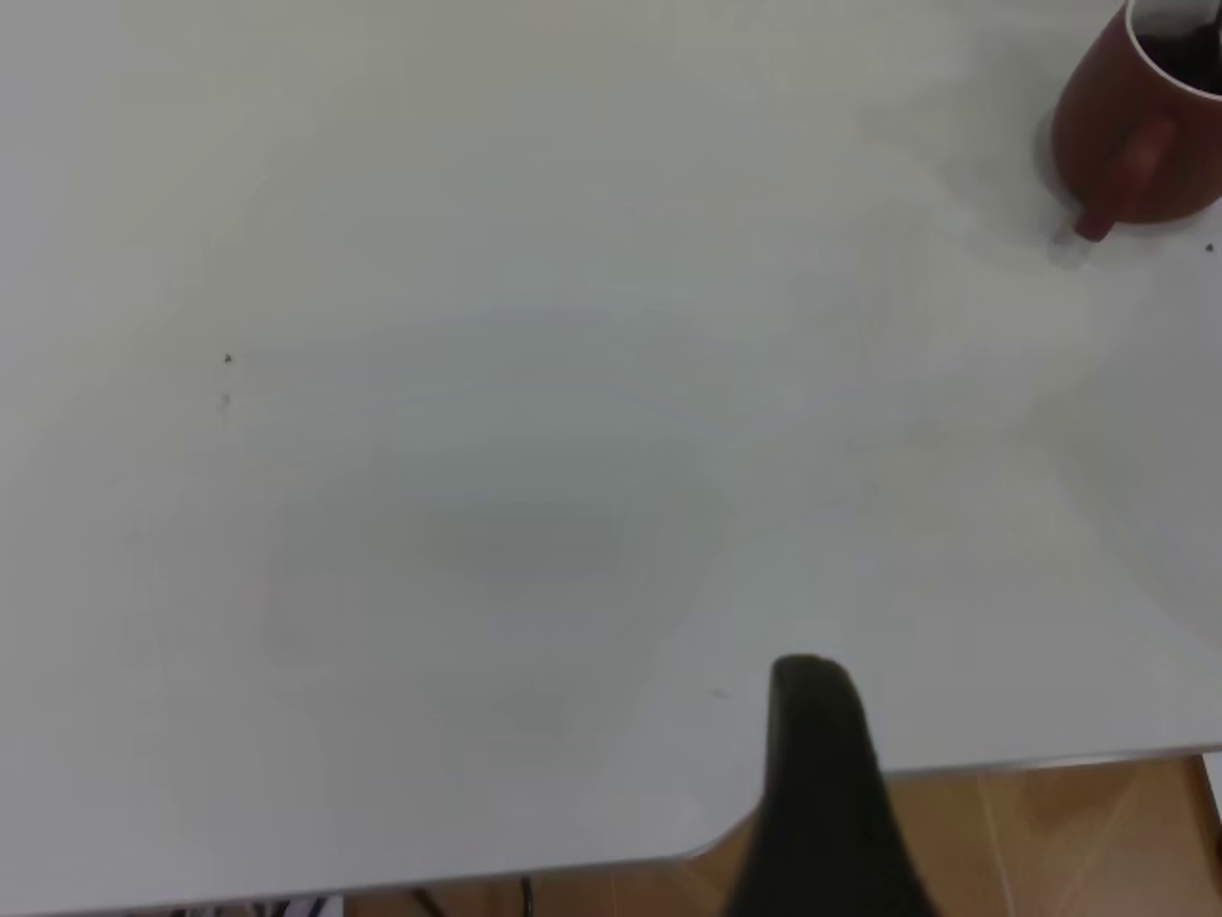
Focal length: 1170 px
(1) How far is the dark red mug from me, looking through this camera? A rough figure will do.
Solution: 20 inches
